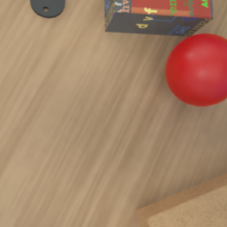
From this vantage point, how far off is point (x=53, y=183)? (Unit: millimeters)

Approximately 186 millimeters.

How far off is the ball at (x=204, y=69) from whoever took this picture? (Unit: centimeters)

Approximately 17.0 centimeters.

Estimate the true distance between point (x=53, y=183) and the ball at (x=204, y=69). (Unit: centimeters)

Approximately 11.6 centimeters.

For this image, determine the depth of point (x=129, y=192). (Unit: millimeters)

Approximately 197 millimeters.

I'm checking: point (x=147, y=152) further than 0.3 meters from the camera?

Nope.

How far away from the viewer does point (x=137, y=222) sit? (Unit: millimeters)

Approximately 196 millimeters.

